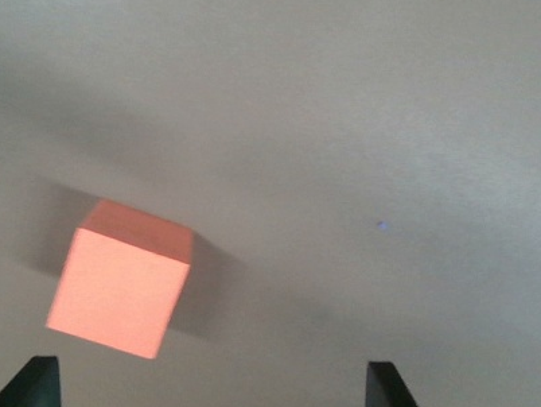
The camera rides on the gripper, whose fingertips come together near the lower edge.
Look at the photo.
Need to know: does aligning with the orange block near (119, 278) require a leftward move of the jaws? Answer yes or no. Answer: yes
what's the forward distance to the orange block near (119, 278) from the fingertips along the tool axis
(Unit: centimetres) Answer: 11.1
